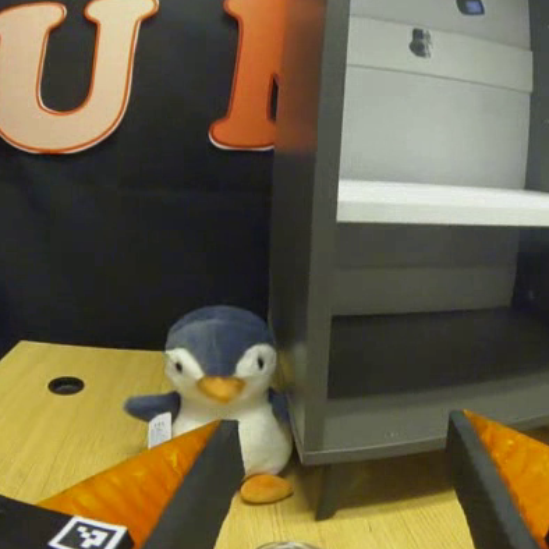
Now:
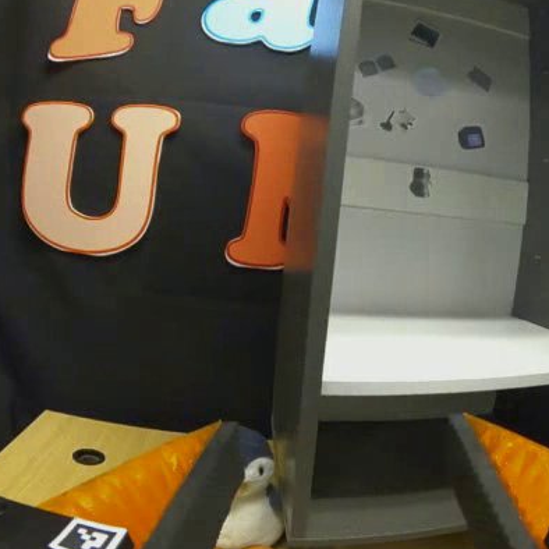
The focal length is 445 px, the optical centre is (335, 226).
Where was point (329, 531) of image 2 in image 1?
[353, 439]
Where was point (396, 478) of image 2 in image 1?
[426, 364]
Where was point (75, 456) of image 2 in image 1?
[52, 386]
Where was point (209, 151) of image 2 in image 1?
[189, 34]
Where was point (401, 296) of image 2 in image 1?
[408, 167]
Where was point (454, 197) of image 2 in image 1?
[457, 59]
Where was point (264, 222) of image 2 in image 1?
[251, 100]
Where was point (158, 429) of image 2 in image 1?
[143, 350]
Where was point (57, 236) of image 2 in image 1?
[27, 137]
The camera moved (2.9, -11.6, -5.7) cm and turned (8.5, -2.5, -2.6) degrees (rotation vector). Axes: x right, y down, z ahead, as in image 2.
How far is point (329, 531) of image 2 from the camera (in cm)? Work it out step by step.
Same point in image 1: (353, 439)
Lens distortion: too large to triangulate
Depth ≈ 34.2 cm
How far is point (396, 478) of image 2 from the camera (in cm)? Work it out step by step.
Same point in image 1: (426, 364)
Lens distortion: too large to triangulate
Depth ≈ 44.7 cm
